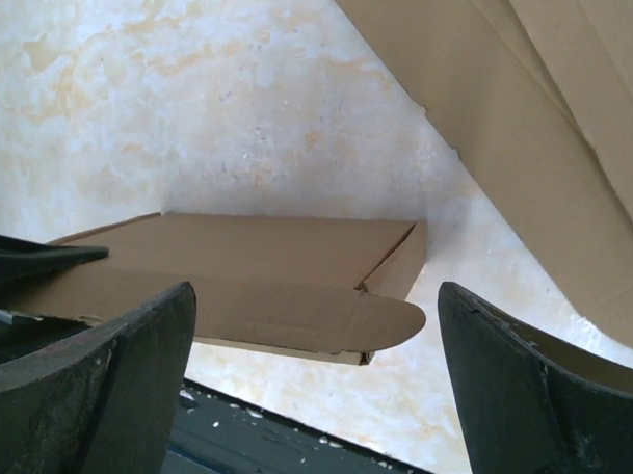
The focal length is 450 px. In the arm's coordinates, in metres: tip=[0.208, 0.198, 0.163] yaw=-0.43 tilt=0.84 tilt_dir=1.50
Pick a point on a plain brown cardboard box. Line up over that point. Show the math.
Plain brown cardboard box: at (301, 281)
Going straight down, the gripper lands at: (344, 274)
Error right in the picture ~ -0.016 m
Error up in the picture ~ -0.003 m
Picture right, in the arm's axes = (cos(yaw), sin(yaw)) = (cos(-0.43), sin(-0.43)) = (0.909, -0.417)
Picture up, in the arm's axes = (-sin(yaw), cos(yaw)) = (0.417, 0.909)
Move = error right * picture right + error up * picture up = -0.016 * (0.909, -0.417) + (-0.003) * (0.417, 0.909) = (-0.016, 0.004) m
New position = tip + move = (0.208, 0.198) + (-0.016, 0.004) = (0.192, 0.202) m
Distance to move = sqrt((-0.016)**2 + 0.004**2) = 0.016 m
Lined up already (within 0.02 m)? 0.016 < 0.02, so yes
